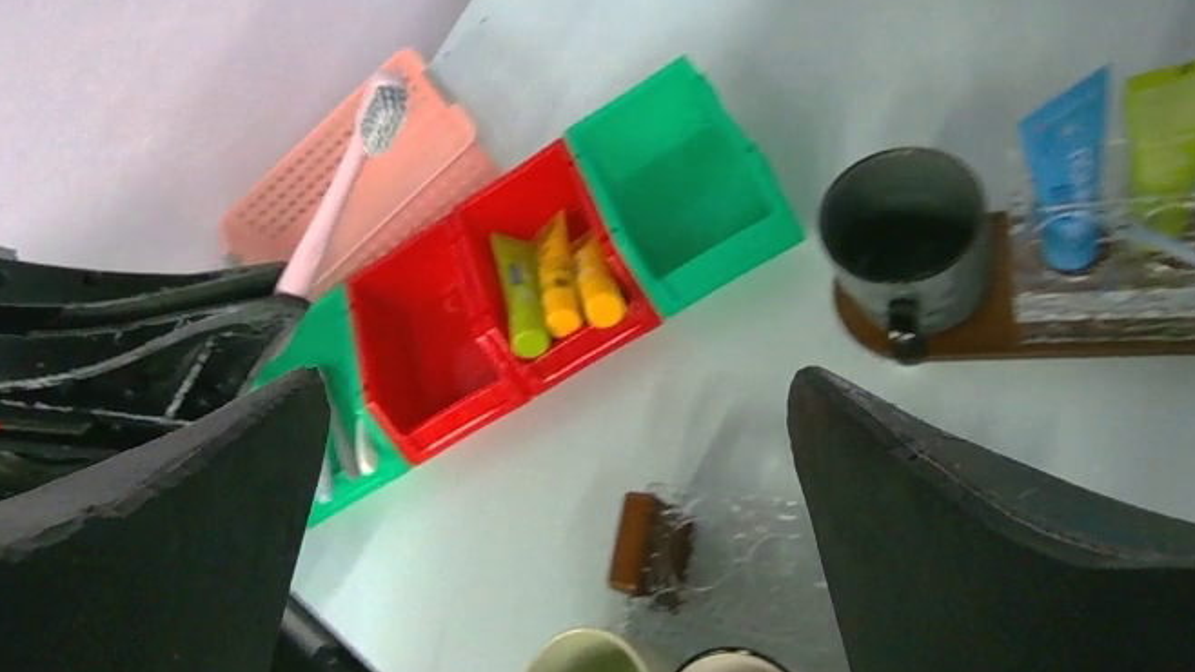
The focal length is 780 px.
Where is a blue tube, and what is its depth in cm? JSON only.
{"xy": [1063, 128], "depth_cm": 36.9}
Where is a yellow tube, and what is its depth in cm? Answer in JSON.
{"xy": [554, 256], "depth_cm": 65.3}
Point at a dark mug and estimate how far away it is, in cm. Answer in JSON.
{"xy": [901, 209], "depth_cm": 49.7}
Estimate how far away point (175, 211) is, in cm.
83.5
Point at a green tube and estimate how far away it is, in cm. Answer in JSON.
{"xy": [1175, 97], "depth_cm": 34.9}
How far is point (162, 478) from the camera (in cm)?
8.9
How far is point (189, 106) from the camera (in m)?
0.818
